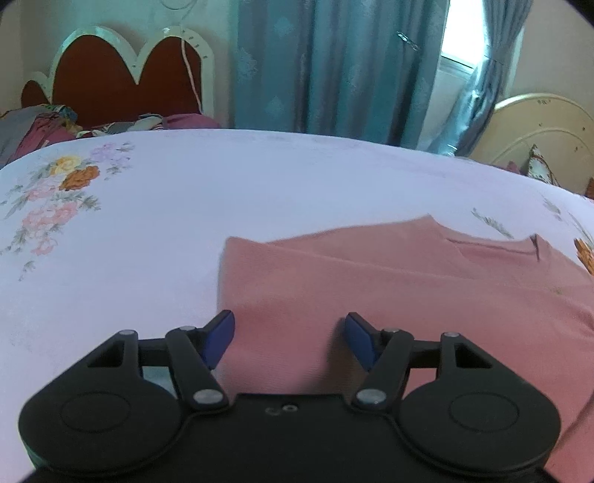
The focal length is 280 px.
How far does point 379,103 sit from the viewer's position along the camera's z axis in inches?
40.90

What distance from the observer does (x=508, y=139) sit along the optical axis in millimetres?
1049

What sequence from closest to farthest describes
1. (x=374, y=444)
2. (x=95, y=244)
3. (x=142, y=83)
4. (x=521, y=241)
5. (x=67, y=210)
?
1. (x=374, y=444)
2. (x=95, y=244)
3. (x=67, y=210)
4. (x=521, y=241)
5. (x=142, y=83)

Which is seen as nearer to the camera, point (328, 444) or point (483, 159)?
point (328, 444)

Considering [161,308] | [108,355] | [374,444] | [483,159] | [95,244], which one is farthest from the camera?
[483,159]

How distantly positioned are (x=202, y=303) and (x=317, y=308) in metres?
0.074

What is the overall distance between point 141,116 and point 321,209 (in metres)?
1.258

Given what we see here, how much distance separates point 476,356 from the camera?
0.075m

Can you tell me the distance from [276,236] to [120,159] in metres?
0.261

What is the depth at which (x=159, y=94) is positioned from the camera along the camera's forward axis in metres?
1.035

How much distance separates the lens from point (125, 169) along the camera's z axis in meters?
0.286

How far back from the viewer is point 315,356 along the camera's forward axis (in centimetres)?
14.0

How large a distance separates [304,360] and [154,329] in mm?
94

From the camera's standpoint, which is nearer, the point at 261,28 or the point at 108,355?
the point at 108,355

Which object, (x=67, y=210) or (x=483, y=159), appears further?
(x=483, y=159)

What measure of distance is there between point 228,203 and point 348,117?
1.052 m

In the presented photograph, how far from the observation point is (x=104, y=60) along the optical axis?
875 mm

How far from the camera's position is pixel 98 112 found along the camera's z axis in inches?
40.86

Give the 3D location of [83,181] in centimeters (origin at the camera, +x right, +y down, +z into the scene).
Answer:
(-25.8, -8.6, 26.1)

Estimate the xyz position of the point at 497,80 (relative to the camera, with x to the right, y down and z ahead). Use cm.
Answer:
(95.8, -79.5, 82.4)

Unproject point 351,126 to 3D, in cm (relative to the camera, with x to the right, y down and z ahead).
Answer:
(26.5, -55.8, 112.9)

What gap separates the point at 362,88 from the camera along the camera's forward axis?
1.007m
